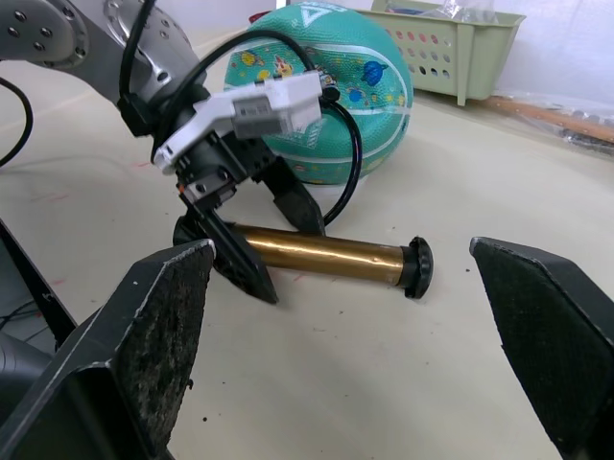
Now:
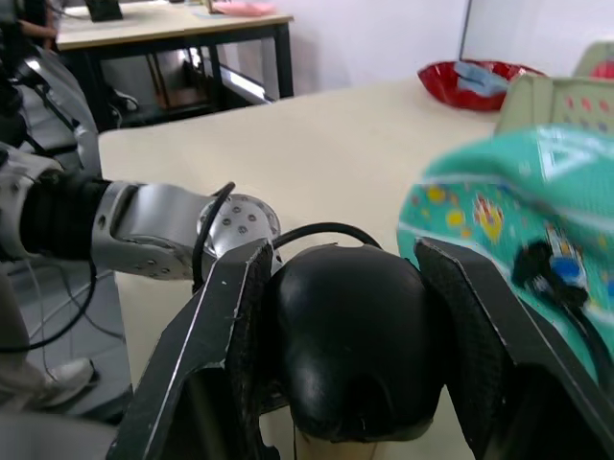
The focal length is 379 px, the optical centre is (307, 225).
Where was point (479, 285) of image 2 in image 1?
on the gripper
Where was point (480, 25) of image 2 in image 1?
out of view
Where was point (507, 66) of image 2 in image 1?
hidden
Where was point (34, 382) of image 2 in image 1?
out of view
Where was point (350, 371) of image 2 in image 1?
moved
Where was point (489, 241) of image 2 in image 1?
hidden
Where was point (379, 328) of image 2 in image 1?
on the gripper
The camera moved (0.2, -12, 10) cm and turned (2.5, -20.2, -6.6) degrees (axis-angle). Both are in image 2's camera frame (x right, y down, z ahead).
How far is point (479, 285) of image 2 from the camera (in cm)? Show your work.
Match in image 1: it moves with the camera, so can't triangulate
Estimated depth ~ 6.7 cm
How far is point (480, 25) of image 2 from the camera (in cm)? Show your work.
Match in image 1: out of view, so can't triangulate
Estimated depth ~ 88.2 cm
